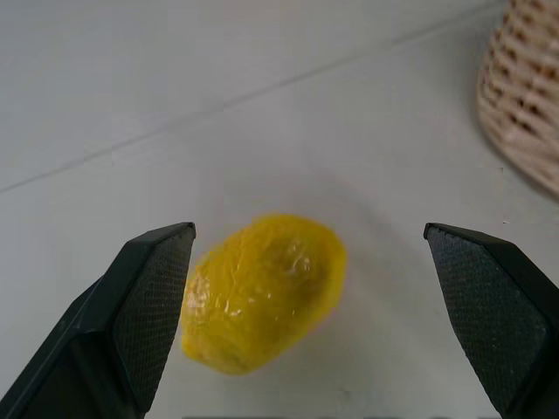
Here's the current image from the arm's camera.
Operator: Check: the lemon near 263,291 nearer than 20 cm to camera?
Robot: yes
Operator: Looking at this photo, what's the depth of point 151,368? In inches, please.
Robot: Somewhere near 3 in.
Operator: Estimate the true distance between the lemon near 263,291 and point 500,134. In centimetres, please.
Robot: It comes to 16 cm.
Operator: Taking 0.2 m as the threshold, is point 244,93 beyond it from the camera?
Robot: yes
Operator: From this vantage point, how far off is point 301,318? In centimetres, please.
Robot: Roughly 13 cm.
